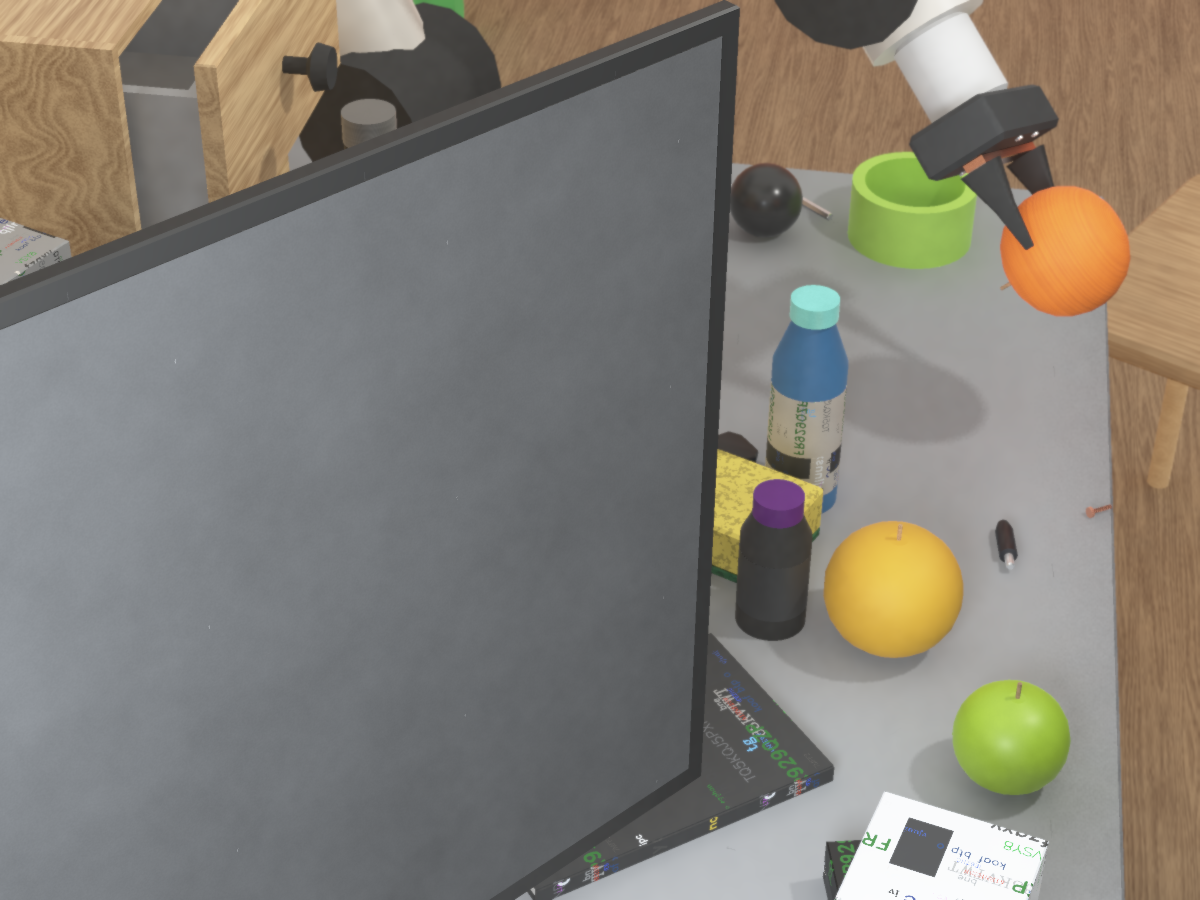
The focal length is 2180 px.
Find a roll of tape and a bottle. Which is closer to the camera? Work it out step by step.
Roll of tape: at (909, 226), depth ~ 161.9 cm
Bottle: at (809, 393), depth ~ 133.7 cm
Comparison: 133.7 < 161.9
Closer to the camera: bottle
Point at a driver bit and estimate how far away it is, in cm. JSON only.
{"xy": [817, 209], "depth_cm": 170.2}
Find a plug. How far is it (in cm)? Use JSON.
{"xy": [1006, 543], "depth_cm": 135.5}
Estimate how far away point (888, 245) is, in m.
1.634
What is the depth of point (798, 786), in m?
1.189
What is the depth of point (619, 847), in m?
1.145
